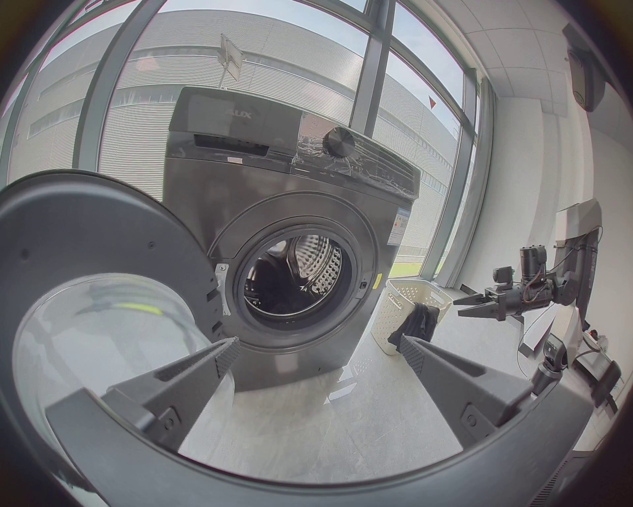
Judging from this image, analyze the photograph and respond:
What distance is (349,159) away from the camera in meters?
0.311

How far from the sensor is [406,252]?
165.8 centimetres

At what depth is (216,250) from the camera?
0.951 feet

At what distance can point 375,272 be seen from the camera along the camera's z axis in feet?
1.622

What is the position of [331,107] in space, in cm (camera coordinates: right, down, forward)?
(9.2, -85.4, 81.4)

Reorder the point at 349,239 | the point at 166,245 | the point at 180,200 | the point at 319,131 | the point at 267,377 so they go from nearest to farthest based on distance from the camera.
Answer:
1. the point at 166,245
2. the point at 180,200
3. the point at 319,131
4. the point at 349,239
5. the point at 267,377

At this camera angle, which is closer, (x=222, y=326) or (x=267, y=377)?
(x=222, y=326)

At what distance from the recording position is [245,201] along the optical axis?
27.6cm

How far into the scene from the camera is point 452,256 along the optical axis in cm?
174.3

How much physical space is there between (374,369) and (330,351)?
33.3 centimetres

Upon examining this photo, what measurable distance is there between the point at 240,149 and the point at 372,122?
3.061ft

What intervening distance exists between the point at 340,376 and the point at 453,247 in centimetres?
197.9

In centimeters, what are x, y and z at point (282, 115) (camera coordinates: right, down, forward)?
(-5.5, -23.2, 23.8)

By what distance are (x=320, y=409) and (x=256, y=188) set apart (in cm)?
73.0

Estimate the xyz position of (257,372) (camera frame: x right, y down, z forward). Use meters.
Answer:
(-0.184, 0.379, 0.465)

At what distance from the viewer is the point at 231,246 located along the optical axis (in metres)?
0.302

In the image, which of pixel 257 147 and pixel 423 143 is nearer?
pixel 257 147

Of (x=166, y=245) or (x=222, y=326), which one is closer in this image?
(x=166, y=245)

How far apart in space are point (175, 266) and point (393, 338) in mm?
880

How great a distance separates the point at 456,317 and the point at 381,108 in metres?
1.830

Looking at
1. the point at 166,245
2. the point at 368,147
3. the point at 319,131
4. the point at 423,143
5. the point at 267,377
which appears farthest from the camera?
the point at 423,143

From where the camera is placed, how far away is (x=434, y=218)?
1.669 metres

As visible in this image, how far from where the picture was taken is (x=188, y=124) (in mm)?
180
